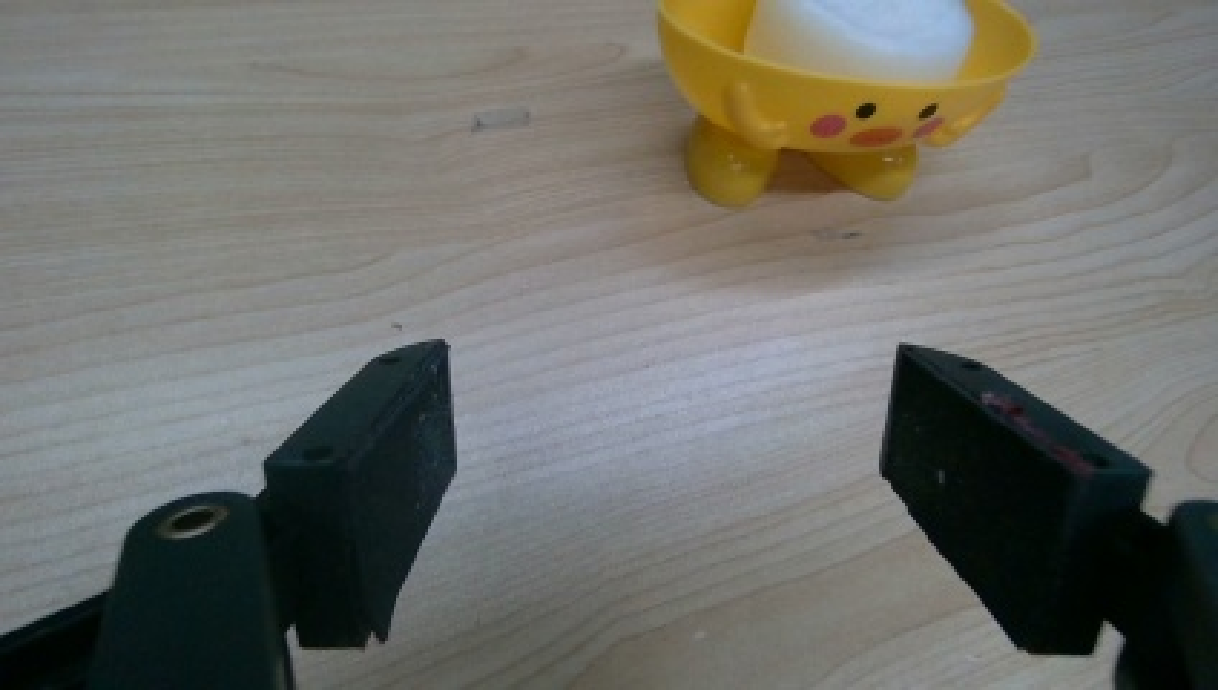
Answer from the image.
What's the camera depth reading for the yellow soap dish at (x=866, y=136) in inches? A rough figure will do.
7in
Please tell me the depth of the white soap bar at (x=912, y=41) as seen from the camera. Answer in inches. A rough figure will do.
7in
